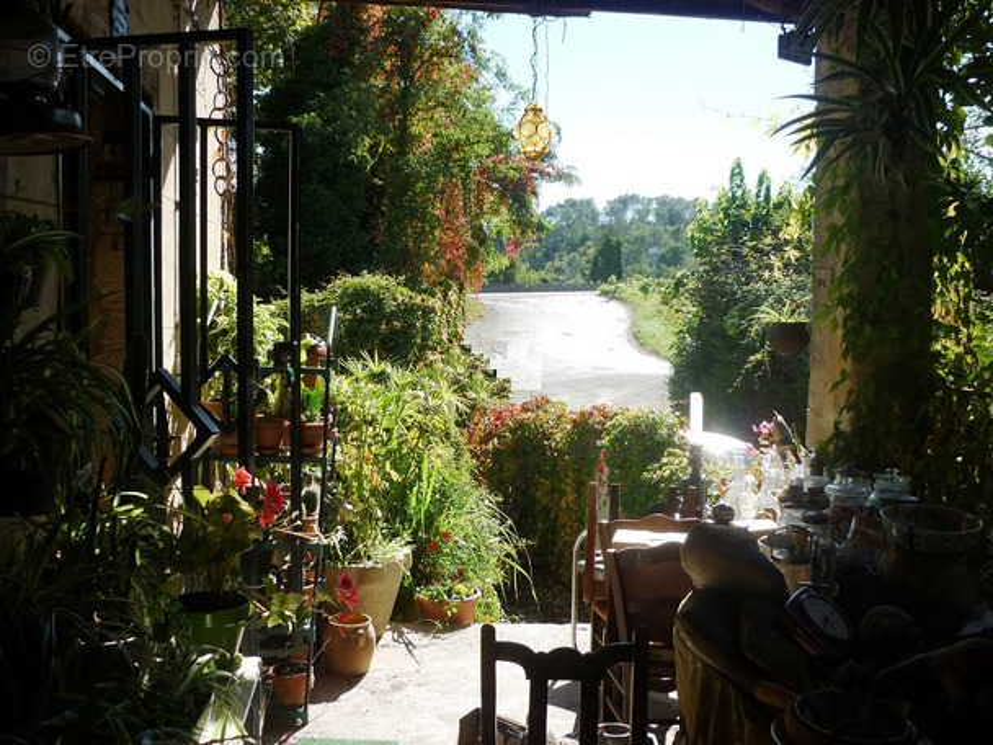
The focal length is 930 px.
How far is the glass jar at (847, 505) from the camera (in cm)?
311.9
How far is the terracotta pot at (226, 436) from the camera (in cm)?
366.2
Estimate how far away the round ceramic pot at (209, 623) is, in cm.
209.6
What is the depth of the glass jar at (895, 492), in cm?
311.7
